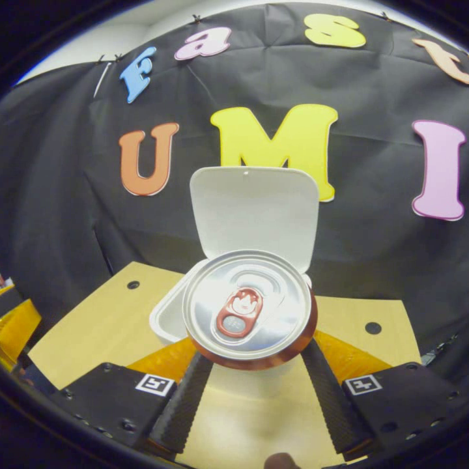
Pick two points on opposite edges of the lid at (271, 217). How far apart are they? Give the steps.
Real span ≈ 16.8 cm
Edge pixels: (193, 208), (316, 223)
Apparent span = √((316 − 193)² + (223 − 208)²) = 124 px
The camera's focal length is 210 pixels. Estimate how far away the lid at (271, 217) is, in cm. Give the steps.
Distance = focal length × real span / apparent span = 210 × 16.8 / 124 = 28.5 cm
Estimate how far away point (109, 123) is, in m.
0.530
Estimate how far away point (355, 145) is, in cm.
40.0
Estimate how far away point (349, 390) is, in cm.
6.3
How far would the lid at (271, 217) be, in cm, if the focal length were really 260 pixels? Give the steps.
Distance = focal length × real span / apparent span = 260 × 16.8 / 124 = 35.2 cm
